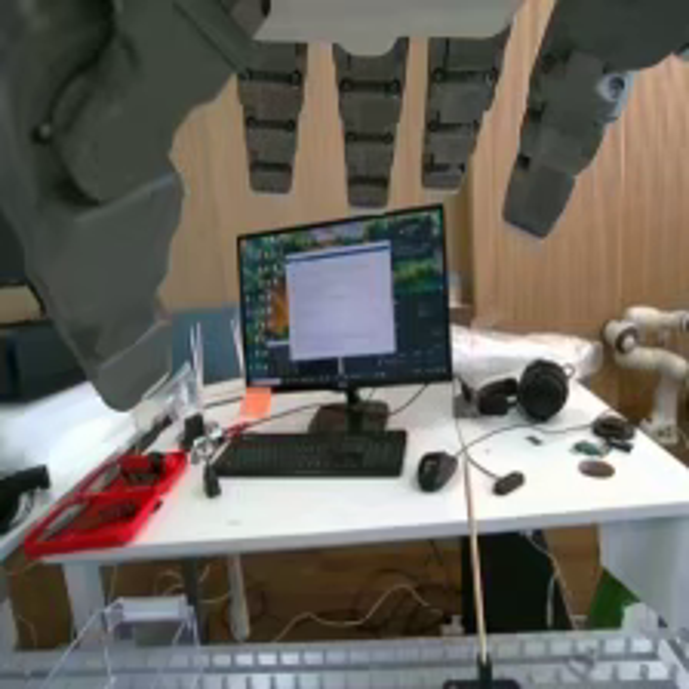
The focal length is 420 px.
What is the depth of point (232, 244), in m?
2.76
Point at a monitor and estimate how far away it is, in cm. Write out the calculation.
Location: (346, 299)
Endpoints: (244, 316), (444, 299)
Span in pixels = √((444 − 244)² + (316 − 299)²) = 201 px
Actual span ≈ 52.3 cm
Distance from the camera = focal length × actual span / span in pixels = 420 × 52.3 / 201 = 109.3 cm
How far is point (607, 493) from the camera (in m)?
0.72
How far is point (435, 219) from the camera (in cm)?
101.1
